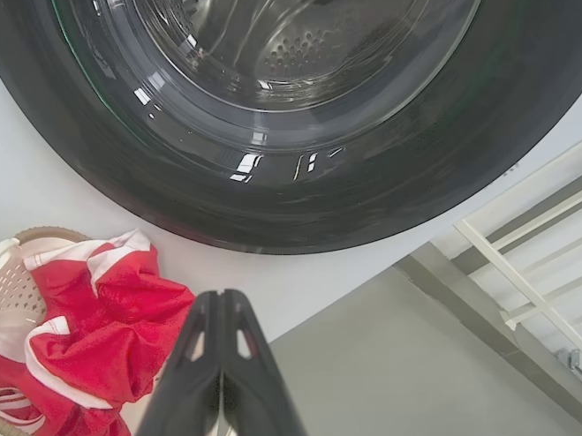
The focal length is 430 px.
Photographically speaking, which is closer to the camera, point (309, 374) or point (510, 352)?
point (309, 374)

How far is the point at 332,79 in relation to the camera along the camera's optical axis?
1.319 ft

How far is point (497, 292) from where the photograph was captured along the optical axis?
171.4cm

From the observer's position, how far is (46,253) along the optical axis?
0.432 metres

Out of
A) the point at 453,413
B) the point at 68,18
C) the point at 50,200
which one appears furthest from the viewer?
the point at 453,413

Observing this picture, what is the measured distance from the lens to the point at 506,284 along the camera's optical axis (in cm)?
169.3

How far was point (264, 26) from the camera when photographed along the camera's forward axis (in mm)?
383

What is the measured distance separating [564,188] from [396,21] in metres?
1.397

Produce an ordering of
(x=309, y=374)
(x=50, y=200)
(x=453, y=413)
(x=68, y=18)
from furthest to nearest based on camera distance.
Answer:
(x=453, y=413), (x=309, y=374), (x=50, y=200), (x=68, y=18)

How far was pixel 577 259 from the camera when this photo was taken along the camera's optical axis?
1606mm

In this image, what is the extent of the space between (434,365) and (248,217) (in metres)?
1.023

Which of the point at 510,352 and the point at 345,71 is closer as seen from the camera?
the point at 345,71

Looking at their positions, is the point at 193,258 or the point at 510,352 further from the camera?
the point at 510,352

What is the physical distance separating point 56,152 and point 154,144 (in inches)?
3.82

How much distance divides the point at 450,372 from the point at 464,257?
0.519 metres

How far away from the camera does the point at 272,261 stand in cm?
50.7

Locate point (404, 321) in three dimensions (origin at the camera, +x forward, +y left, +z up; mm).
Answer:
(1306, -323, -302)

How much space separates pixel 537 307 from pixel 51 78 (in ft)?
5.734

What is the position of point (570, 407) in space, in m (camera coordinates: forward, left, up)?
(1.681, -0.999, -0.686)

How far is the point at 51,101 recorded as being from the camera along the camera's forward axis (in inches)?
13.79

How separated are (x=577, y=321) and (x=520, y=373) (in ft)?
0.961

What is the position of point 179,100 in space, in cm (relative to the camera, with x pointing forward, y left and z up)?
(40.3, 10.6, 11.3)

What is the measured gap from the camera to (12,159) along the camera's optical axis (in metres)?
0.420
